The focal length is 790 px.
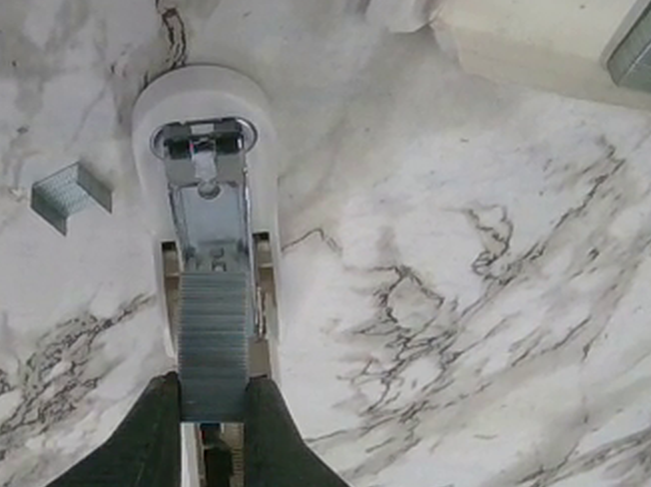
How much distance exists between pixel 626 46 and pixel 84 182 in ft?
0.354

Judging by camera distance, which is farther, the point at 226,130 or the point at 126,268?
the point at 126,268

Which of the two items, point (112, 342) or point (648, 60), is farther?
point (112, 342)

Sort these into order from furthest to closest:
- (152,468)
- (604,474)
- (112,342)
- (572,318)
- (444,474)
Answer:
1. (604,474)
2. (444,474)
3. (572,318)
4. (112,342)
5. (152,468)

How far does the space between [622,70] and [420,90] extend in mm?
37

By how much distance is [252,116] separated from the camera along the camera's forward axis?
146 millimetres

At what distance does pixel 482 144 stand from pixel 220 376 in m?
0.078

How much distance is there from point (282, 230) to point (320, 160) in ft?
0.074

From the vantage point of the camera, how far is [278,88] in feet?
0.499

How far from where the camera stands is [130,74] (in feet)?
0.471

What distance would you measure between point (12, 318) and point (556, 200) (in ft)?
0.449

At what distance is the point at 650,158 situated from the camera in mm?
186

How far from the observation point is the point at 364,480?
30.5 cm

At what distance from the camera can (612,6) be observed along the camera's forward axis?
150mm

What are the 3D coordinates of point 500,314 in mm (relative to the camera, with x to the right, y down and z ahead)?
(49, 20, 226)

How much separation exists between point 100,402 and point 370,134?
12.2 cm

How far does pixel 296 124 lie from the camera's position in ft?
0.525

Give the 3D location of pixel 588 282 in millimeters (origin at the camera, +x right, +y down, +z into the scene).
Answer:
(71, 11, 221)

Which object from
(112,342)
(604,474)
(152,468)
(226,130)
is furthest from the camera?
(604,474)

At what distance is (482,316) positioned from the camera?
226 millimetres

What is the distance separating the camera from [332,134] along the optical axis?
164 mm

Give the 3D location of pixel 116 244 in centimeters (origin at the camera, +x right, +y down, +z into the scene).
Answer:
(-4.8, 0.0, 17.8)

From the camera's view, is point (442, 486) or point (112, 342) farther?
point (442, 486)
